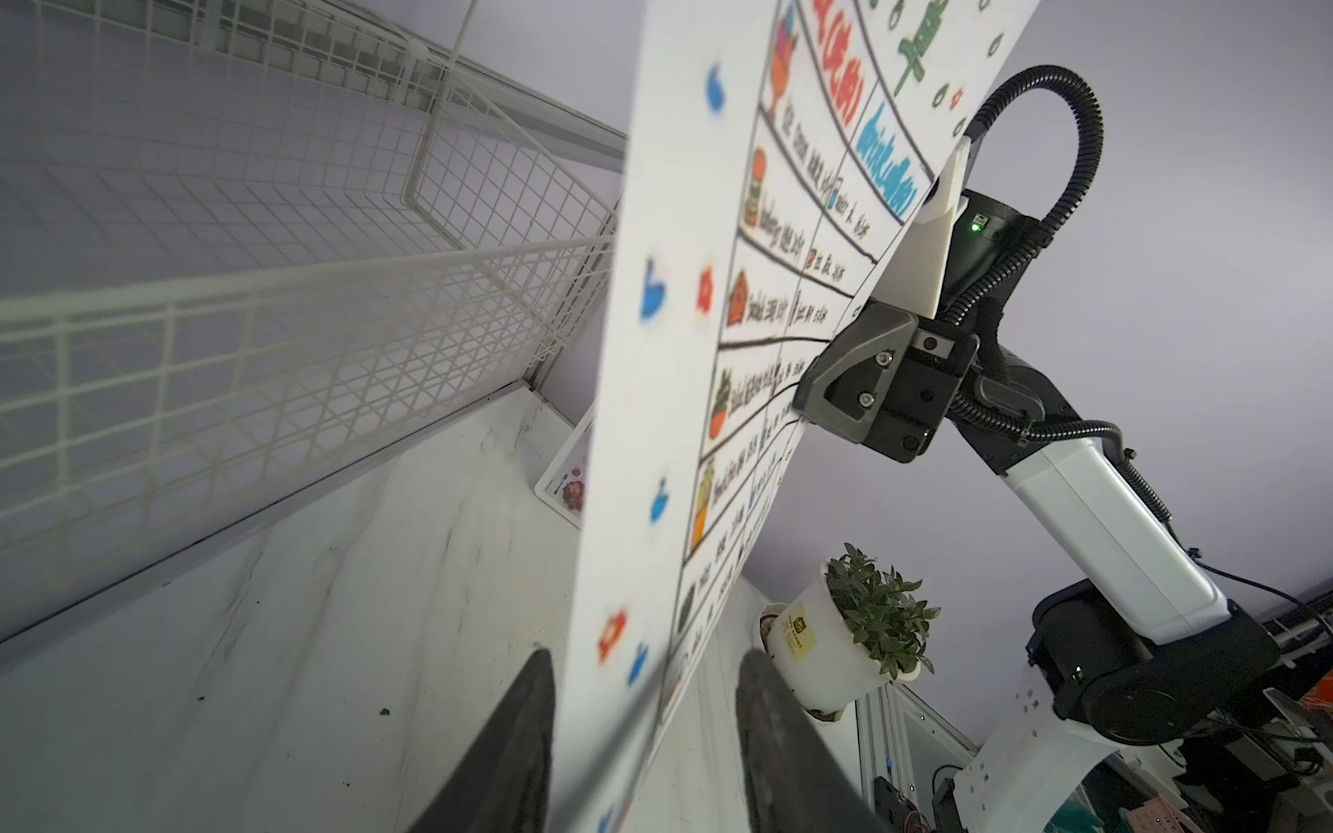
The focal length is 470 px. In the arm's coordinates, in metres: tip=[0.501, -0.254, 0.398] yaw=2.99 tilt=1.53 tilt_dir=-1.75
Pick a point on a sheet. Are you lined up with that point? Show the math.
Sheet: at (807, 105)
Where the gripper would land if it went straight down: (657, 674)
Error right in the picture ≈ -0.030 m, ignoring height (the point only appears right of the landing spot because of the viewpoint)
Error up in the picture ≈ 0.029 m
Picture right, in the arm's axes = (cos(yaw), sin(yaw)) = (cos(2.99), sin(2.99)) = (-0.989, 0.151)
Picture up, in the arm's axes = (-sin(yaw), cos(yaw)) = (-0.151, -0.989)
Move = error right × picture right + error up × picture up = -0.030 × (-0.989, 0.151) + 0.029 × (-0.151, -0.989) = (0.025, -0.033) m
Target = tip + move = (0.501, -0.254) + (0.025, -0.033) = (0.526, -0.287) m
Length of the move = √(0.025² + (-0.033)²) = 0.041 m
Lined up (within 0.02 m)? 0.041 ≥ 0.02, so no
